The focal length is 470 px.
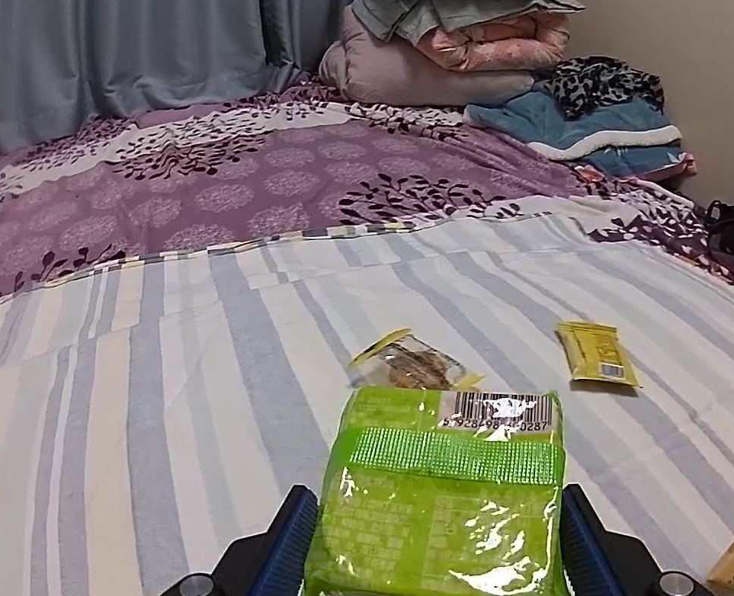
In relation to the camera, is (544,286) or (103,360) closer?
(103,360)

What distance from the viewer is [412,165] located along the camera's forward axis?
889 mm

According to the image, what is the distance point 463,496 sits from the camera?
95 millimetres

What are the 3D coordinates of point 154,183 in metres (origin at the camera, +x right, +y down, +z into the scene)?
(-0.379, -0.213, 0.759)

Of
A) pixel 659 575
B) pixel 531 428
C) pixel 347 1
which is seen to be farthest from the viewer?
pixel 347 1

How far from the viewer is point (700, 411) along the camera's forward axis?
10.88 inches

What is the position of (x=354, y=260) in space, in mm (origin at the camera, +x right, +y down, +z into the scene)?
(-16, -46, 569)

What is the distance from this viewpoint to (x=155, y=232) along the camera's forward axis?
2.033 feet

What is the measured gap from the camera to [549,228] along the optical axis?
70.8 centimetres

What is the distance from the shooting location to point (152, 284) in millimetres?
505

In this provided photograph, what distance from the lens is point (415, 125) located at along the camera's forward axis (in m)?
1.073

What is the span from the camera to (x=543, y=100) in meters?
1.165

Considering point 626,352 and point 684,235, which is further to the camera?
point 684,235

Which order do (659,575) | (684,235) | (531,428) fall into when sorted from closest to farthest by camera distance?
(659,575), (531,428), (684,235)

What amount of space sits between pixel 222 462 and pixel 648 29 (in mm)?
1518

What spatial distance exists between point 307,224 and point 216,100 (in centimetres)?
80.7

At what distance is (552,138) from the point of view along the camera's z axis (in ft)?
3.612

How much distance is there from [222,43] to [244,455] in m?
1.269

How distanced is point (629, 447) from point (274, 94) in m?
1.291

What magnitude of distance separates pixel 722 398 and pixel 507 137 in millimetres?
935

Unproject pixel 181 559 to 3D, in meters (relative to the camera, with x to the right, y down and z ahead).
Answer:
(-0.095, 0.121, 0.190)

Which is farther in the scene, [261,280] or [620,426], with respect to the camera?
[261,280]

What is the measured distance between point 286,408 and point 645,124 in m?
1.231
